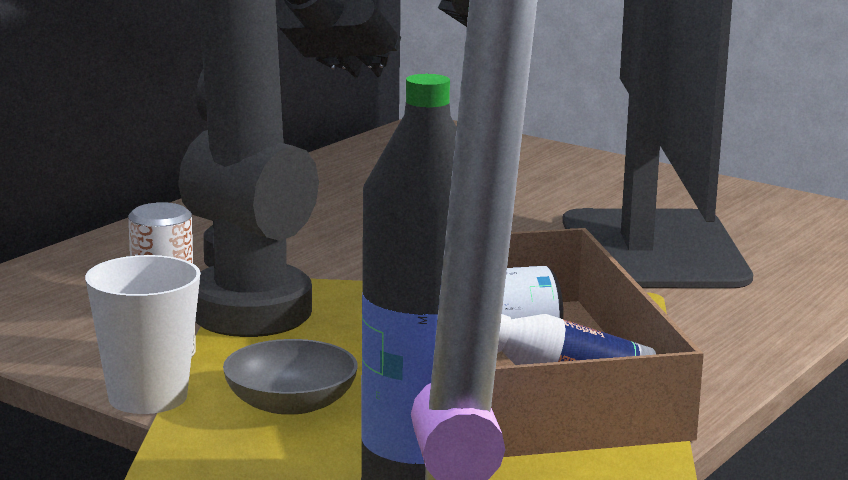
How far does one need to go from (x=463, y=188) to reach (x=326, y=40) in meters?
0.873

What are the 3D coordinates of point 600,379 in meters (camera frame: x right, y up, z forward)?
(0.136, -0.107, 1.307)

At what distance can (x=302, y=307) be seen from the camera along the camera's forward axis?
154.3cm

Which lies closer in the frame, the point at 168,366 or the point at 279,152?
the point at 168,366

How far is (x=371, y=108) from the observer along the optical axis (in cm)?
223.6

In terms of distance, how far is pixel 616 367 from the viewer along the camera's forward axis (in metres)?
1.306

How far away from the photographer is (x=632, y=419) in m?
1.325

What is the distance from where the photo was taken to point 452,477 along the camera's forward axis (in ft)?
3.653

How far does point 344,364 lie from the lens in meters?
1.414

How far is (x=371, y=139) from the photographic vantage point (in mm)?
2135

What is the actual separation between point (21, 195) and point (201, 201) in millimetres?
322

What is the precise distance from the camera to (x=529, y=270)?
1.479 meters

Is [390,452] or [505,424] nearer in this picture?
[390,452]

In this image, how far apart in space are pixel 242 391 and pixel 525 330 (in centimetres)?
23.0

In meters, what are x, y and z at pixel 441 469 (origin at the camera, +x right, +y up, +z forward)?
(0.011, -0.150, 1.110)

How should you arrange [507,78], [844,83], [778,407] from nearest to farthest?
[507,78], [778,407], [844,83]

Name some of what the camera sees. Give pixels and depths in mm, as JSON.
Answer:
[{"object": "monitor", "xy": [689, 138], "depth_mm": 1560}, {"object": "cup", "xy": [145, 329], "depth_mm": 1337}]

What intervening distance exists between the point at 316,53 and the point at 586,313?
52.7 cm
